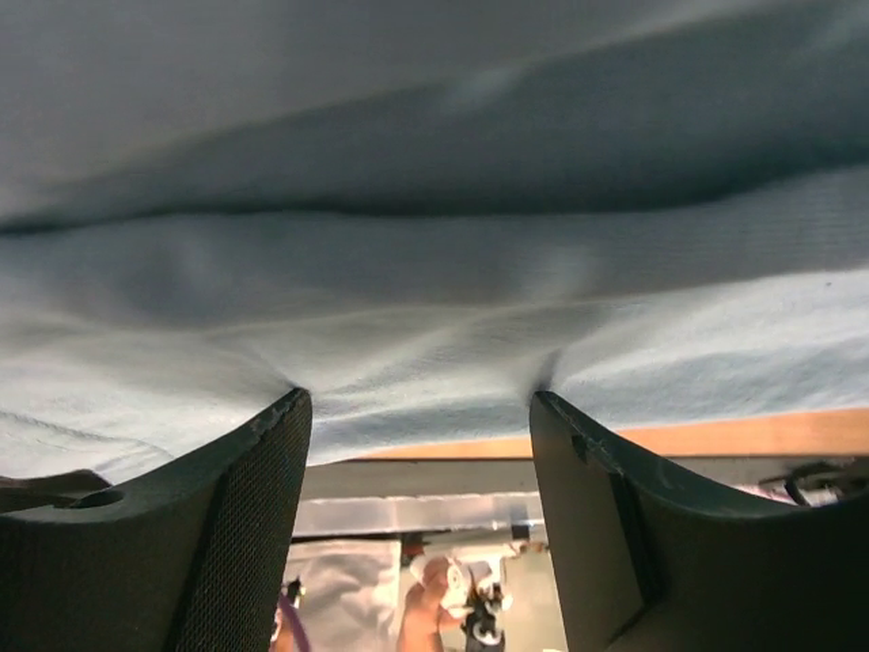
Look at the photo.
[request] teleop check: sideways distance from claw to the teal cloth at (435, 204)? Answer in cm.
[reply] right by 0.3 centimeters
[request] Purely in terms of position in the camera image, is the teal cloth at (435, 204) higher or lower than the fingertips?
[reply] higher
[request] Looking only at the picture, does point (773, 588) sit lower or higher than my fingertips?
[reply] lower
